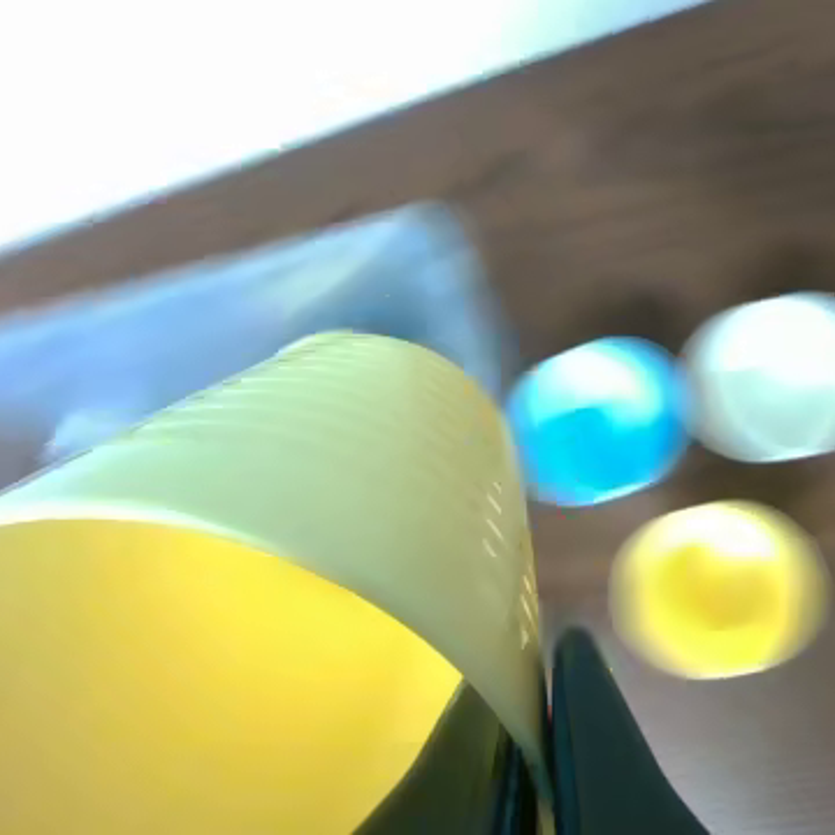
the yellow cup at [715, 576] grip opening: 0.073 m
